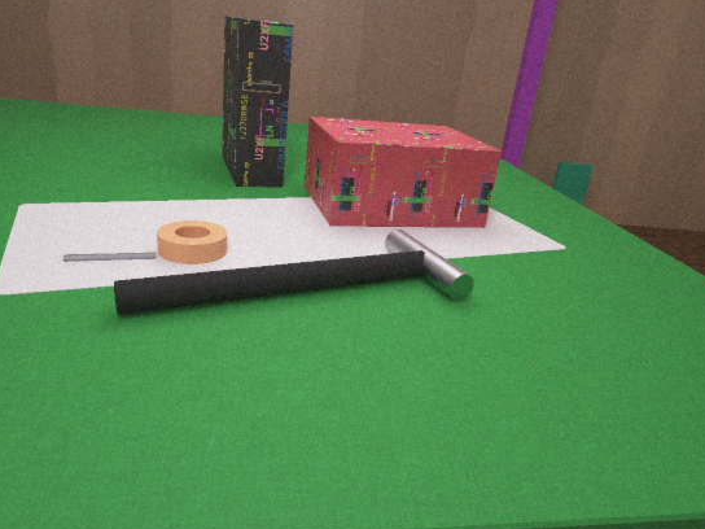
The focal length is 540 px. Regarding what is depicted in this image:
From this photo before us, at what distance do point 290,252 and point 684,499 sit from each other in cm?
36.8

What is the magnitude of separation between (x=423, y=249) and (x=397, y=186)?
0.133 m

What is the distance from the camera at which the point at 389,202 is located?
0.624m

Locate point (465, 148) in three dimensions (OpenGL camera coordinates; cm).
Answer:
(13.2, 13.5, -62.5)

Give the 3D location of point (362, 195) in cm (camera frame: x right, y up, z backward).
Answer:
(1.1, 7.9, -61.1)

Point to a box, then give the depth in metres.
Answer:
(255, 100), 0.682 metres

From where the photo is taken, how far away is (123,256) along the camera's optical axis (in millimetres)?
474

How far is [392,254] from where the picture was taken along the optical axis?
490mm

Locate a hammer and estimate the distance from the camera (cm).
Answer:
[296, 278], 43.9 cm

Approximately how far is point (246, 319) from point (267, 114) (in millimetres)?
371

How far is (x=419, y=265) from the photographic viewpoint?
0.495 metres

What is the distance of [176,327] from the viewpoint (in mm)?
387

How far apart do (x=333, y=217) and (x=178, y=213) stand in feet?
0.570

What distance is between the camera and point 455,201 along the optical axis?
647mm

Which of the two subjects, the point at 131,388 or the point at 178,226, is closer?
the point at 131,388

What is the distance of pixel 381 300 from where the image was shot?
1.517ft

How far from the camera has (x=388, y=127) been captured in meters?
0.701

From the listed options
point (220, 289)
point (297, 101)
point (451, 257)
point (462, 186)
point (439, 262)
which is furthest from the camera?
point (297, 101)

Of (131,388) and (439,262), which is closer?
(131,388)
